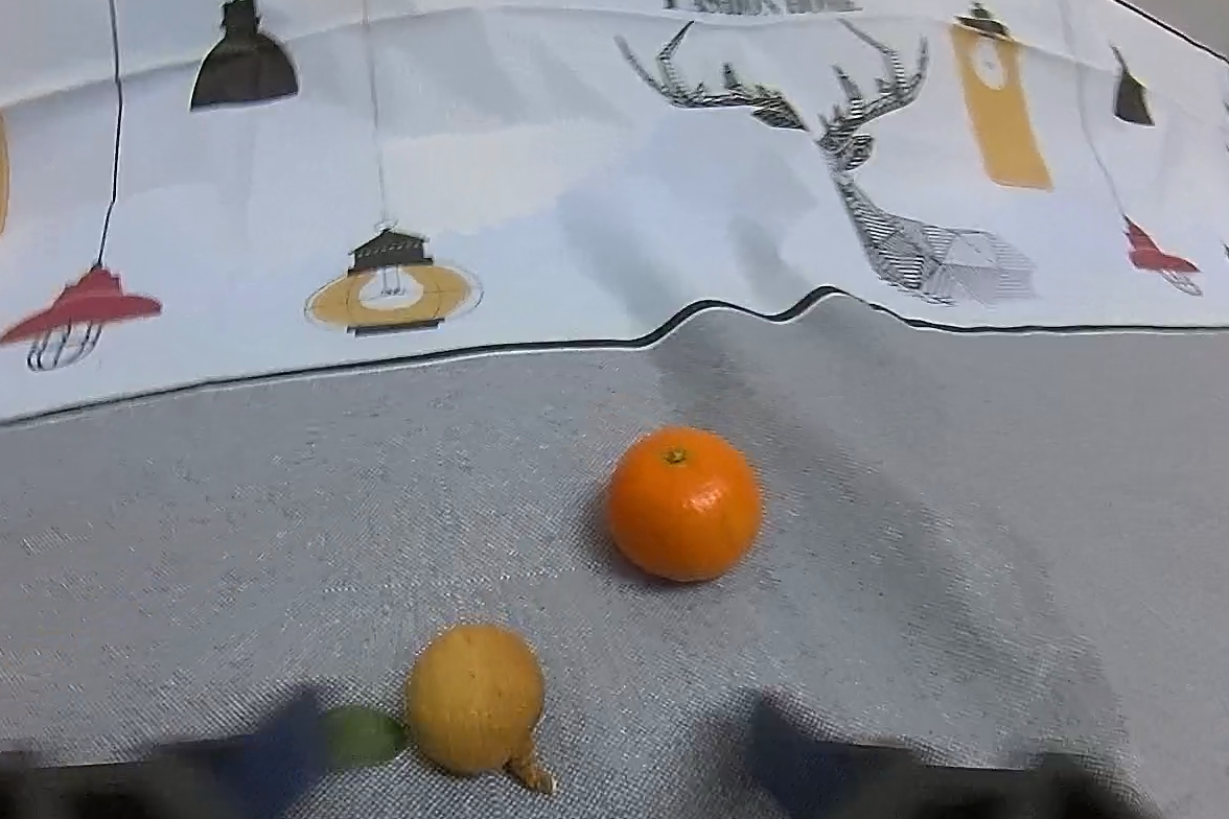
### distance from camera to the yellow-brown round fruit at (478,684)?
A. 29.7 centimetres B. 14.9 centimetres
B

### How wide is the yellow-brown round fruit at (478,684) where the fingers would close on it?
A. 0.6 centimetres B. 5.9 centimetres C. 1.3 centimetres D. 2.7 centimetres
D

